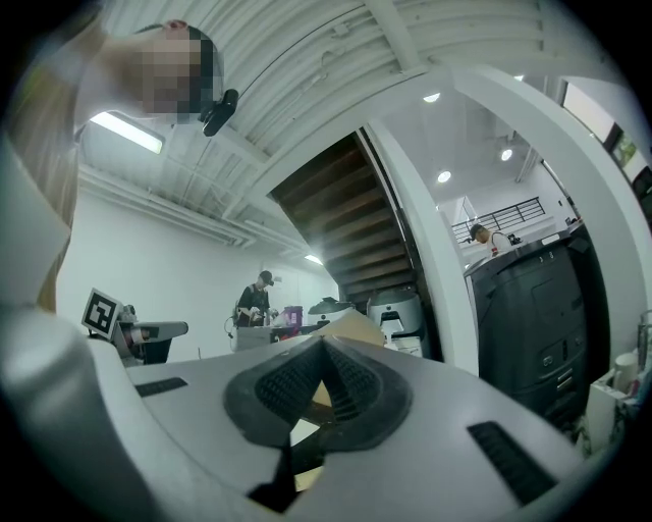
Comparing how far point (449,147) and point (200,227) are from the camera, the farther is point (449,147).
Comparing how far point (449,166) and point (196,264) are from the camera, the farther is point (449,166).
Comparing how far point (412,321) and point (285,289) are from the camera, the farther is point (285,289).
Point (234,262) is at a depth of 8.9 feet.
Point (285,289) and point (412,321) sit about 9.2 feet from each other.
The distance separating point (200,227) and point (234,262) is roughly 3.0 feet.
